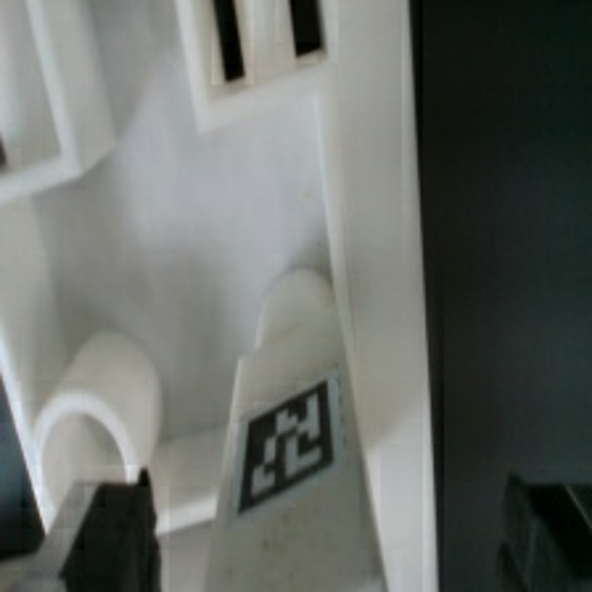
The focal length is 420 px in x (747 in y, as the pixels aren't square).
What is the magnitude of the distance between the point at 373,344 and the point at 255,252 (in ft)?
0.15

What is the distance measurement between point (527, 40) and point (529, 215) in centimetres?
3.3

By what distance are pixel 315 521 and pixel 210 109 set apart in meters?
0.07

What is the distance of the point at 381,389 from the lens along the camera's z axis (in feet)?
0.41

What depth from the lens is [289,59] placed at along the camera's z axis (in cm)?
11.9

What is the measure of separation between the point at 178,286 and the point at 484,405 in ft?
0.38

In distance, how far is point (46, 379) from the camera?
0.14 m

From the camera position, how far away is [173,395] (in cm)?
15.5

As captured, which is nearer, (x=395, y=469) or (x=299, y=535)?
(x=299, y=535)

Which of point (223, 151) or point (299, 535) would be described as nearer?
point (299, 535)

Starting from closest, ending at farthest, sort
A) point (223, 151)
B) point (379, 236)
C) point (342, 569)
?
point (342, 569) → point (379, 236) → point (223, 151)

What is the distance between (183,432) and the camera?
159 millimetres

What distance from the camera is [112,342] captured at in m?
0.15

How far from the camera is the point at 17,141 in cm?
13.4

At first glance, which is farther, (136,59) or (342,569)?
(136,59)

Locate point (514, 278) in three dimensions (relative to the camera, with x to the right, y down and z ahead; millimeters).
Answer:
(76, -2, 149)

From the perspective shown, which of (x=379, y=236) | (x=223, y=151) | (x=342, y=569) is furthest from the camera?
(x=223, y=151)

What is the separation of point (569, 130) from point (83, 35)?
6.12 inches

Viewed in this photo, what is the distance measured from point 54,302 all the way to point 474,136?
0.15 meters

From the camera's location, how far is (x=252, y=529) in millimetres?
79

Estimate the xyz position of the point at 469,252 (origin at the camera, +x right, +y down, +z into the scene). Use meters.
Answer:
(0.059, -0.008, 0.147)

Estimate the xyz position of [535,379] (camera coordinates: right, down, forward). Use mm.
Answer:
(88, 19, 158)

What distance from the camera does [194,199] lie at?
141 mm
